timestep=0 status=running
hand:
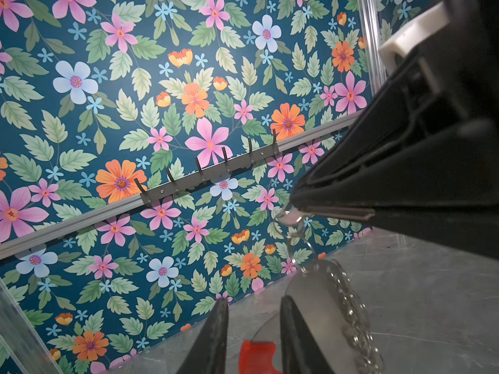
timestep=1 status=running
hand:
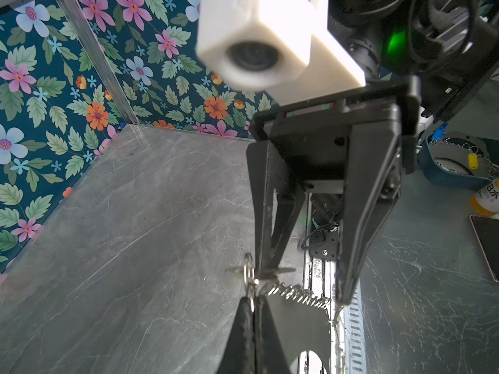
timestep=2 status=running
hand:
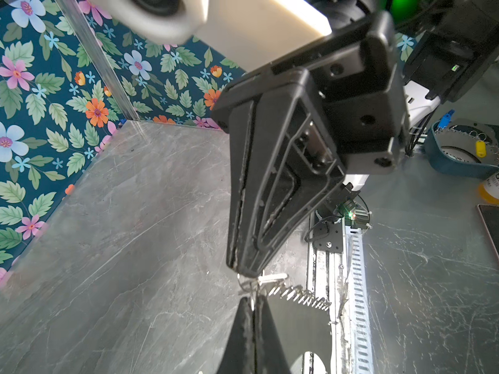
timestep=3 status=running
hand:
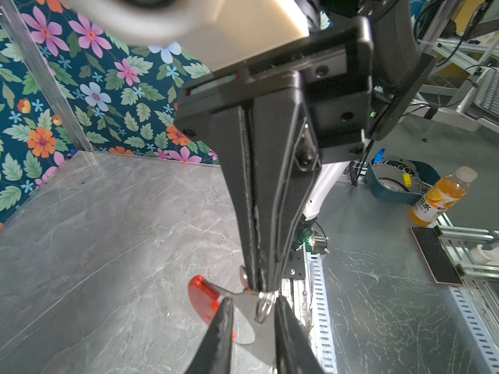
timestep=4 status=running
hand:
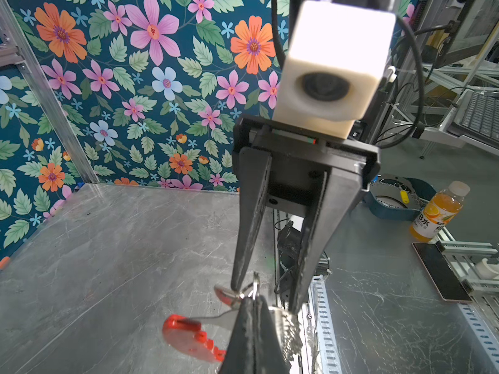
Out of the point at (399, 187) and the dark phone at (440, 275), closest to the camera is the dark phone at (440, 275).
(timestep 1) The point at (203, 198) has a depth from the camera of 62.7 cm.
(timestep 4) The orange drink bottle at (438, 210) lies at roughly 58.1 cm from the camera.
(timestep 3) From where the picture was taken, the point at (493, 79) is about 49.1 cm away.
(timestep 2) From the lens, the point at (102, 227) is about 57.8 cm away.
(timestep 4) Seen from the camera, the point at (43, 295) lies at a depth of 50.9 cm.
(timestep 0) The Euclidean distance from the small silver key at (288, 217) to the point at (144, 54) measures 61.0 cm.
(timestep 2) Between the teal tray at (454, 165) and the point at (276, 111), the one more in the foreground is the point at (276, 111).
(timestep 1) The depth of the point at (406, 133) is 10.8 cm.
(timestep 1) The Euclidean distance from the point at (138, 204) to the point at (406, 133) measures 65.7 cm.
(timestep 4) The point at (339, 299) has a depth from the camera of 51.9 cm.
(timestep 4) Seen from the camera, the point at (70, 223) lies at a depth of 66.6 cm.
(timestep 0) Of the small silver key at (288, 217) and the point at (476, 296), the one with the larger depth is the point at (476, 296).
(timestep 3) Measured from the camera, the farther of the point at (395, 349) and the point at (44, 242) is the point at (44, 242).
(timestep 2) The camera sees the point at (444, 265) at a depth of 47.1 cm.
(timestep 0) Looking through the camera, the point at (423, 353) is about 37.1 cm away.
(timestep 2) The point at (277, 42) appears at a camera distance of 9.9 cm.
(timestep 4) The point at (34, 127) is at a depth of 64.4 cm.
